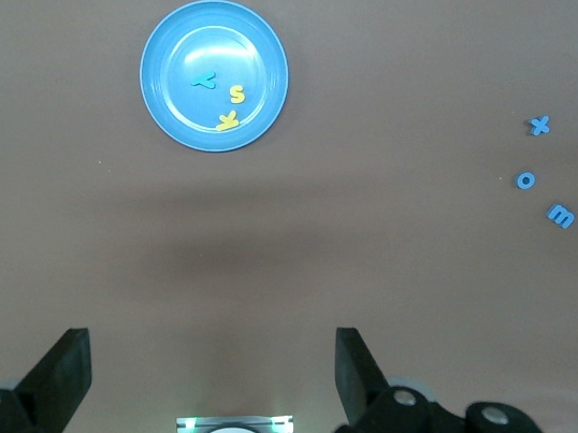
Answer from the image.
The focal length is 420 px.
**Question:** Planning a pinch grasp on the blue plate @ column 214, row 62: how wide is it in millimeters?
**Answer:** Around 198 mm, I'd say.

